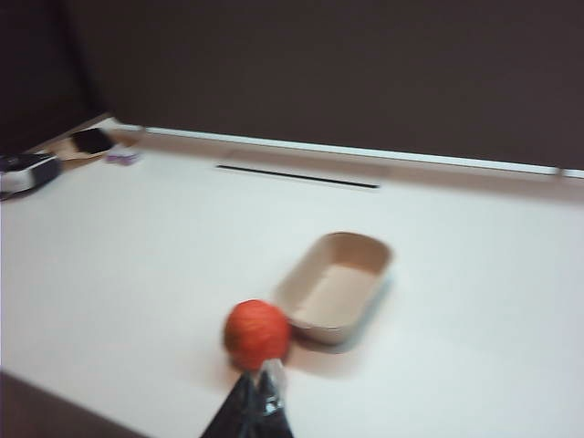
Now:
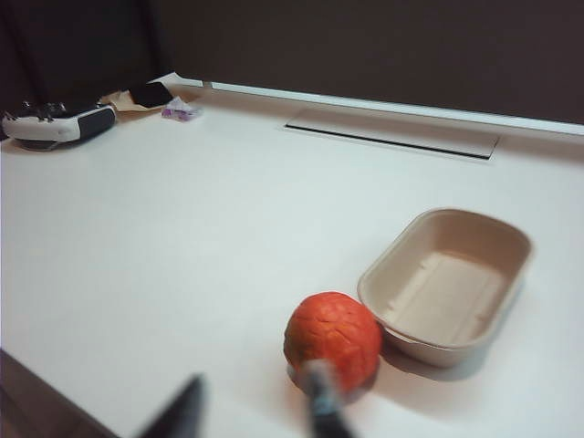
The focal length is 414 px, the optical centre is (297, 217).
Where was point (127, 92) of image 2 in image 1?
[69, 139]
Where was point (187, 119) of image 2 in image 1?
[128, 163]
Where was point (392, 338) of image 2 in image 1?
[297, 327]
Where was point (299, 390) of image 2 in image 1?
[235, 372]
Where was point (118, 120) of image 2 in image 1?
[63, 168]
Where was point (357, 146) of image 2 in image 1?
[278, 182]
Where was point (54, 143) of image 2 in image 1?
[8, 193]
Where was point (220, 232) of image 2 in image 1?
[167, 262]
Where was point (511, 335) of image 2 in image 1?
[381, 317]
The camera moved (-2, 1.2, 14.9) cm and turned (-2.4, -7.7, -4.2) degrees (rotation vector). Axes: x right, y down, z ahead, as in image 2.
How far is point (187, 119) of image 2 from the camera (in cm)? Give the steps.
Same point in image 1: (128, 163)
Lens distortion: small
Corrected for the turn = (128, 163) rotated by (2.4, 7.7, 4.2) degrees = (194, 138)
Parallax in y = 138 - 119 = 19 px
Pixels from centre = 138 - 217 = -79 px
Depth = (focal length · move down - pixels from centre · move ahead) / parallax = (414 · 1.2 - (-79) · 14.9) / 19 = (496.8 - (-1177.1)) / 19 = 1673.9 / 19 = 88.1 cm
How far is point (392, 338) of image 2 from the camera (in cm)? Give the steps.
Same point in image 1: (297, 327)
Lens distortion: small
Corrected for the turn = (297, 327) rotated by (2.4, 7.7, 4.2) degrees = (345, 311)
Parallax in x = 345 - 392 = -47 px
Pixels from centre = 345 - 297 = 48 px
Depth = (focal length · move right - pixels from centre · move ahead) / parallax = (414 · (-2) - 48 · 14.9) / (-47) = (-828 - 715.2) / (-47) = -1543.2 / (-47) = 32.8 cm
